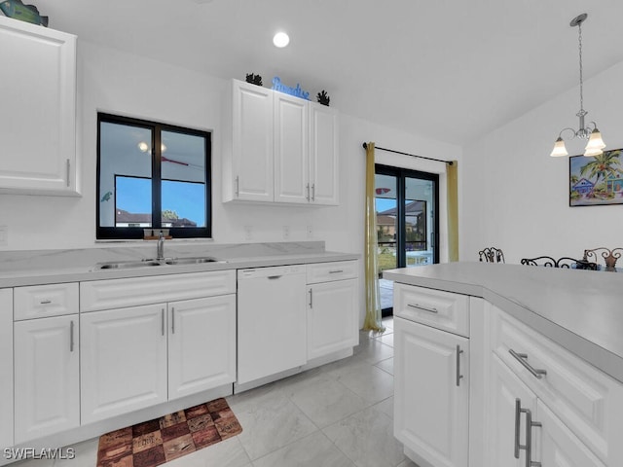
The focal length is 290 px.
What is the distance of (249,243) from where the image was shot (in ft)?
8.87

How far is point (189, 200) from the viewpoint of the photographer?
2.60 meters

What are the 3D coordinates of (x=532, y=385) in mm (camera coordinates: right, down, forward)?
(631, 434, 824)

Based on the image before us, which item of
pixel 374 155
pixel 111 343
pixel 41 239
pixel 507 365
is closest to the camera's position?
pixel 507 365

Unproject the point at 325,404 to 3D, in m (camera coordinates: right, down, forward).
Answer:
(0.10, 1.18, 2.00)

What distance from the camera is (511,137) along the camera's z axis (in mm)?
4219

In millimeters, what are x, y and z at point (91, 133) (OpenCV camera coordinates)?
(-1601, -725, 2102)

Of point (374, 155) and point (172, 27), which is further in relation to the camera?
point (374, 155)

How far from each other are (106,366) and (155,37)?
2.27m

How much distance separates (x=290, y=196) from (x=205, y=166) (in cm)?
81

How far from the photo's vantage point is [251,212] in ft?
8.99

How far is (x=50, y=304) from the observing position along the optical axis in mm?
1512

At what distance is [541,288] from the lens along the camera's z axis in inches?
43.5

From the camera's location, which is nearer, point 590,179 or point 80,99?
point 80,99

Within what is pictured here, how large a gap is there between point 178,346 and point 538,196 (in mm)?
4664

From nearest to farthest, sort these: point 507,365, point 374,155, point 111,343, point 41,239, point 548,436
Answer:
point 548,436 < point 507,365 < point 111,343 < point 41,239 < point 374,155

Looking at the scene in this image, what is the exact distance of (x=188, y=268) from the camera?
6.12 ft

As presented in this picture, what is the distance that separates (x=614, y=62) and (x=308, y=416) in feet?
16.5

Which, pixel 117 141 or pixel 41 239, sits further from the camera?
pixel 117 141

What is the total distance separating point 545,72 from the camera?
3342mm

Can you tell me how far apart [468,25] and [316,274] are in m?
2.56

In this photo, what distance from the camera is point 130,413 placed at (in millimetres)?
1769

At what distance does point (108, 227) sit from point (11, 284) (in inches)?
34.0
